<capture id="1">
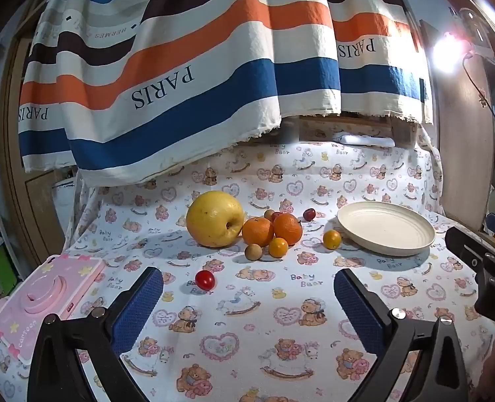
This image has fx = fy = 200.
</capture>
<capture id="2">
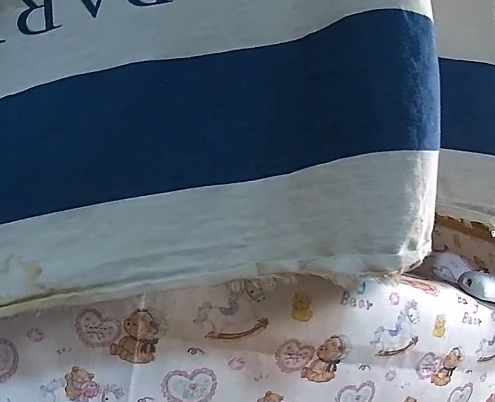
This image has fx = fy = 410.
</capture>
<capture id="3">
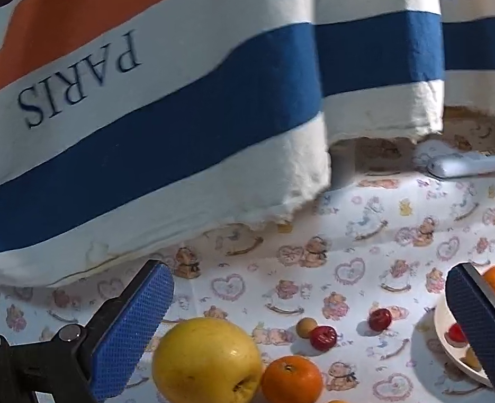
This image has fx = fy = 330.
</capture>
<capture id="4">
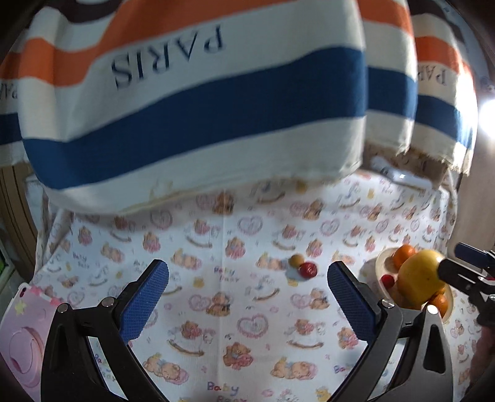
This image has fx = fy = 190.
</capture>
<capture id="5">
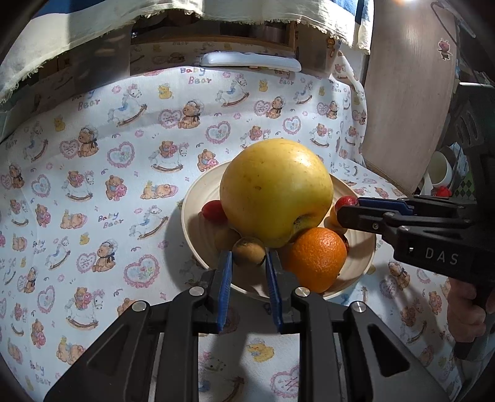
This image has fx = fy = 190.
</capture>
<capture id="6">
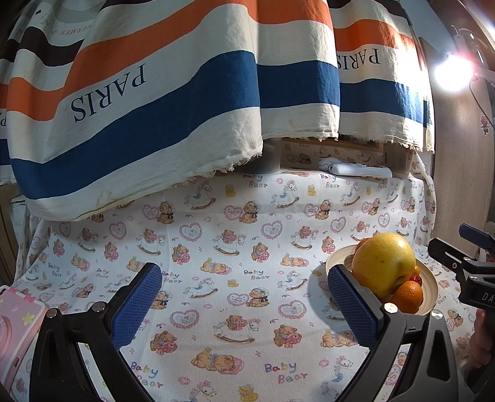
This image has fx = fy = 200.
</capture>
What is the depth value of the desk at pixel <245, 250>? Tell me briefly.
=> I'd say 13 in.
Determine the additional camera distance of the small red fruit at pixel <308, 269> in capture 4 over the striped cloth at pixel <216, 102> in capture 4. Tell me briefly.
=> The small red fruit at pixel <308, 269> in capture 4 is 4 in farther back.
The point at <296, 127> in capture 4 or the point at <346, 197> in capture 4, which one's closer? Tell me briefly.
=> The nearer one is the point at <296, 127> in capture 4.
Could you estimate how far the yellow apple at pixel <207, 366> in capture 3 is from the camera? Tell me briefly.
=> Estimated at 8 in.
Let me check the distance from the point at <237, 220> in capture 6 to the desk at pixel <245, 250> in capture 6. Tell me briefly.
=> My estimate is 2 in.
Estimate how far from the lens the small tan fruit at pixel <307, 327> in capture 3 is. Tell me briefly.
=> I'd say 12 in.
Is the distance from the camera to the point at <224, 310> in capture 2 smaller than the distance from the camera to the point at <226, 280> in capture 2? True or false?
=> false
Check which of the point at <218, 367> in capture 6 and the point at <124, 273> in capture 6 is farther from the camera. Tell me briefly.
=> Probably the point at <124, 273> in capture 6.
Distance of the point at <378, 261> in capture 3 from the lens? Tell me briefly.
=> I'd say 13 in.
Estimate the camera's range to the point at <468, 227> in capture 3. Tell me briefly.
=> It's roughly 13 in from the lens.
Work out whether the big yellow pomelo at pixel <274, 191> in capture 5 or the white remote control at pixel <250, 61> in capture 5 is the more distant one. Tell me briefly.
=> Looks like the white remote control.
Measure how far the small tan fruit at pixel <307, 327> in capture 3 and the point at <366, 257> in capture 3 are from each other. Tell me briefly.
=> Estimated: 4 in.
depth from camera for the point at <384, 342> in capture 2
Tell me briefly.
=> Somewhere near 11 in.
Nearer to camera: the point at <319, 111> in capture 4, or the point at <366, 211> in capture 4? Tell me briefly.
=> The point at <319, 111> in capture 4 is the nearer one.
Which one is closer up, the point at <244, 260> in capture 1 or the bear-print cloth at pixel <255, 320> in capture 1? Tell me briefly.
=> The bear-print cloth at pixel <255, 320> in capture 1 is the nearer one.
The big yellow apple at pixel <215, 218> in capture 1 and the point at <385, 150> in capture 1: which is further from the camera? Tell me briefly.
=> The point at <385, 150> in capture 1 is the farther one.
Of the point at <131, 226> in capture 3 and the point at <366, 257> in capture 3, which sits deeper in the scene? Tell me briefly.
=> That would be the point at <366, 257> in capture 3.
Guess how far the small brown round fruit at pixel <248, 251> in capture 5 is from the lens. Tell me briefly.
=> Maybe 5 in.
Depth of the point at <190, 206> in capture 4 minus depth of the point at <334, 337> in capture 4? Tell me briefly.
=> The point at <190, 206> in capture 4 is farther by 3 in.
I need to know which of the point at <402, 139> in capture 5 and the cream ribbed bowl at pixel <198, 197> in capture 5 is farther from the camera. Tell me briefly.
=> That's the point at <402, 139> in capture 5.
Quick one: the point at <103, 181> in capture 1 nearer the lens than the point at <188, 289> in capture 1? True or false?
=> false
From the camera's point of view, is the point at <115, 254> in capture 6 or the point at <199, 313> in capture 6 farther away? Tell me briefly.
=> the point at <115, 254> in capture 6
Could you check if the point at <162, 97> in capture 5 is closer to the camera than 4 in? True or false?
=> false
